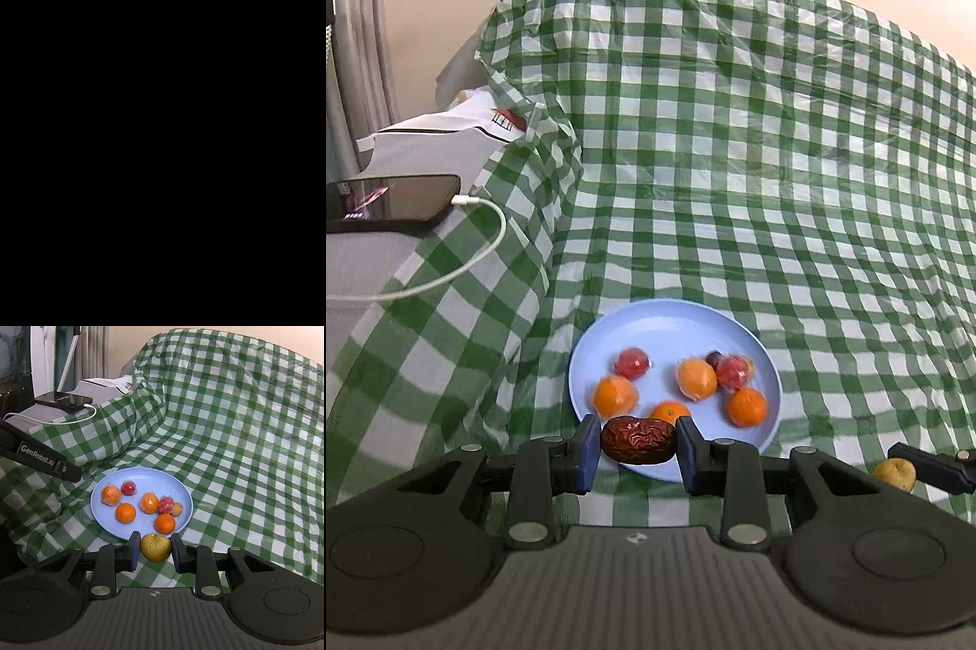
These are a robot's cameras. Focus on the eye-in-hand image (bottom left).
From the lens, the phone @ (64, 401) is about 36.4 centimetres away.
From the lens, the green-checked cloth @ (257, 475) is about 50.1 centimetres away.
From the lens, the surface at (283, 553) is about 31.0 centimetres away.
